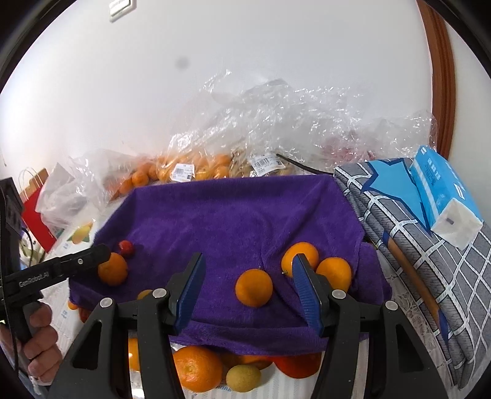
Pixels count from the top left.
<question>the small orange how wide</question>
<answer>About 3.2cm.</answer>
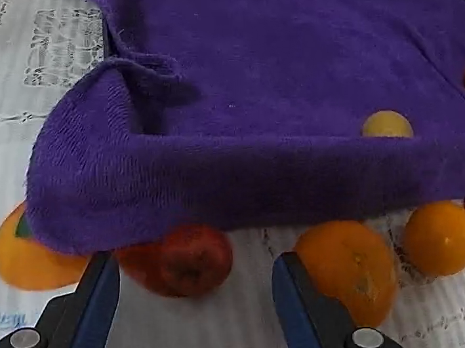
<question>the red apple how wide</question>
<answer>About 2.4cm.</answer>
